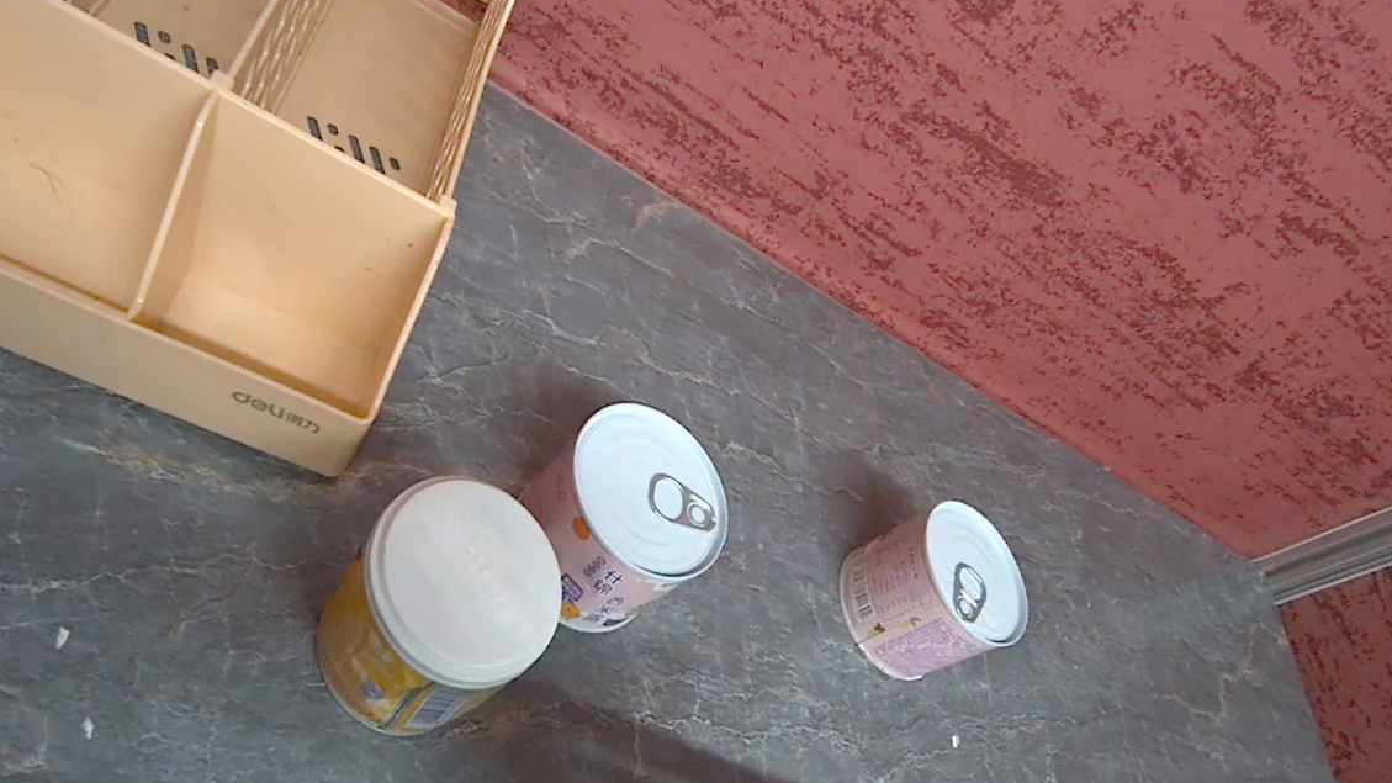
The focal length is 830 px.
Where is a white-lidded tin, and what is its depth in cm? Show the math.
Position in the image: (936, 604)
Opposite edges: (848, 621), (1015, 558)
Size in the image = sqrt((1015 - 848)^2 + (621 - 558)^2) = 178 px
True size ≈ 9.7 cm
Depth = focal length * true size / size in the image = 830 * 9.7 / 178 = 45.2 cm
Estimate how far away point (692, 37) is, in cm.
49.9
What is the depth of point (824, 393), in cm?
53.8
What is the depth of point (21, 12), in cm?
25.4
